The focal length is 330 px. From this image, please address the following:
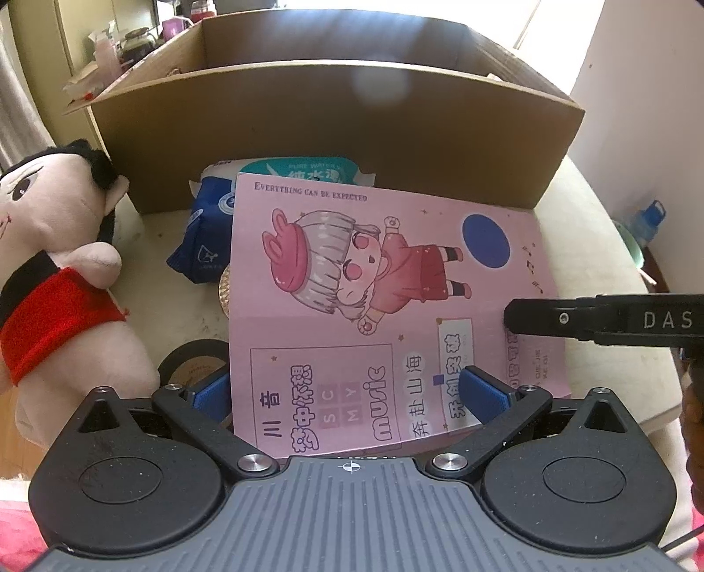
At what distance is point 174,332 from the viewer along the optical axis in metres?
0.187

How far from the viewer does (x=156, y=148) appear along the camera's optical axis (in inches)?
7.29

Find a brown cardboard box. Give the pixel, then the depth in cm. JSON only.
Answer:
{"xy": [334, 128], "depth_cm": 19.3}

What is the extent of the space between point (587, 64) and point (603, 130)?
199 mm

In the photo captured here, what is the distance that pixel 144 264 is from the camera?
0.213 m

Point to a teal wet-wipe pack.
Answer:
(307, 172)

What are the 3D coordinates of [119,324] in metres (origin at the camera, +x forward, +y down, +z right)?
(0.150, 0.019, -0.131)

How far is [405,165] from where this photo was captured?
8.75 inches

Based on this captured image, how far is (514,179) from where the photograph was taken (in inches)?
9.41

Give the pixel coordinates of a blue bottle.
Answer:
(649, 219)

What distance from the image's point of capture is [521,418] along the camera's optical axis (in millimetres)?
76

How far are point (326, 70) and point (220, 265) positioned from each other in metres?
0.134

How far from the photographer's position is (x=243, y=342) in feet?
0.403

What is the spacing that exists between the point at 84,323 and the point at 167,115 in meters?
0.136

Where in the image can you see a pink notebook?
(374, 308)

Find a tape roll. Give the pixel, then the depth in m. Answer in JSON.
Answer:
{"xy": [193, 360], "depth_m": 0.174}

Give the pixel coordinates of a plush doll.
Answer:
[53,273]

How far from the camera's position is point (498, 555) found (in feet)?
0.117

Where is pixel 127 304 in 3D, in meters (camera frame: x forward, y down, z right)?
(0.193, 0.010, -0.161)

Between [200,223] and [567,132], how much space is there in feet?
0.883

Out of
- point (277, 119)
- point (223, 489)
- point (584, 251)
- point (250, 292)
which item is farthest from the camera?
point (584, 251)

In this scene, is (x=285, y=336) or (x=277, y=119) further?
(x=277, y=119)

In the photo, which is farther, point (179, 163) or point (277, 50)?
point (277, 50)
